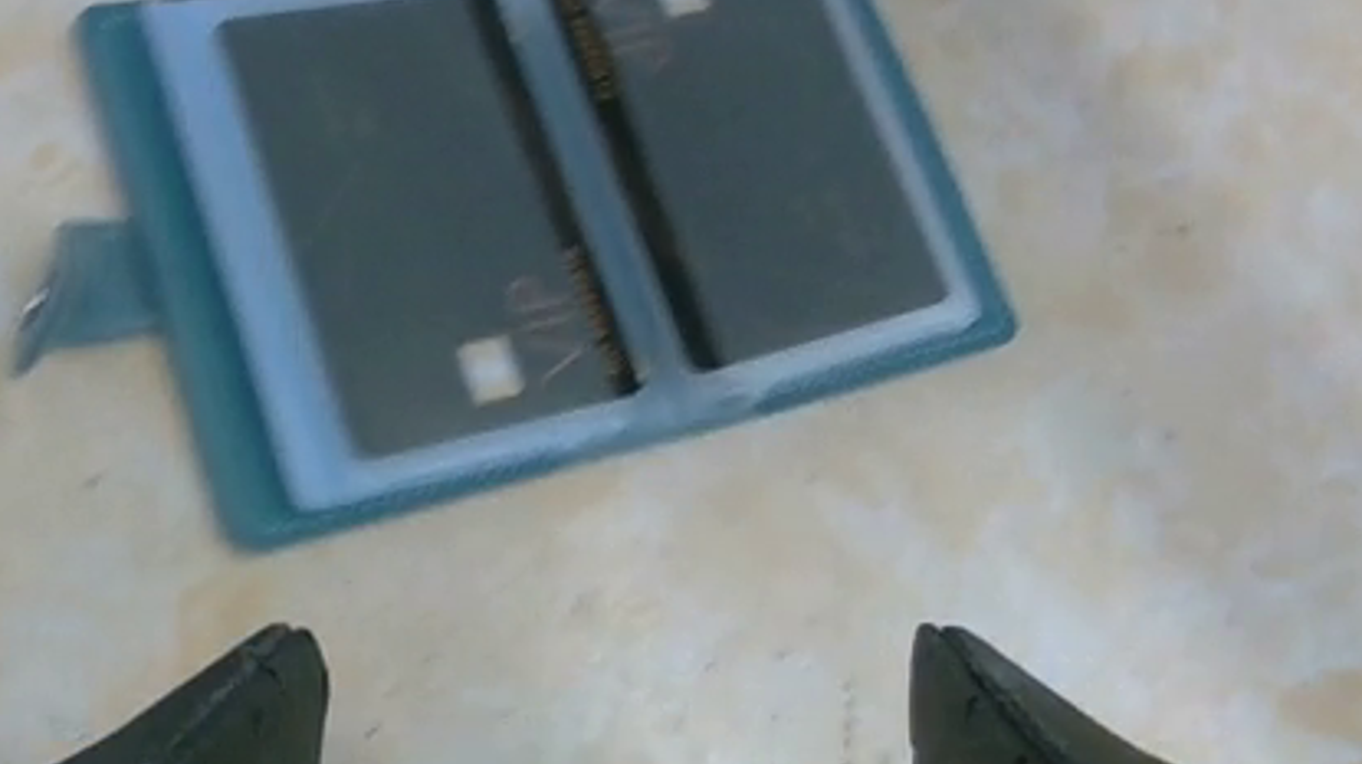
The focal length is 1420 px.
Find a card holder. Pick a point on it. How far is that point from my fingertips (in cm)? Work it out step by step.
Where the fingertips would meet: pixel (610, 664), depth ≈ 14.9 cm
Card holder: pixel (553, 224), depth ≈ 25.6 cm
Ahead = object depth − fingertip depth = 25.6 − 14.9 = 10.7 cm
Right of the fingertips ≈ -1.0 cm
Down from the fingertips ≈ -6.5 cm
Straight-line distance = √(ahead² + right² + down²) = √(10.7² + (-1.0)² + (-6.5)²) = 12.6 cm
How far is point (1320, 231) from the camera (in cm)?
32.5
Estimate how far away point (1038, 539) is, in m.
0.279
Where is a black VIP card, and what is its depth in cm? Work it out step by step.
Location: (447, 280)
Opposite edges: (290, 254), (552, 166)
Size in the image = √((552 − 290)² + (254 − 166)²) = 276 px
Physical size ≈ 5.0 cm
Depth = focal length × physical size ÷ size in the image = 1420 × 5.0 ÷ 276 = 25.7 cm
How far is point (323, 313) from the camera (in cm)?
23.9
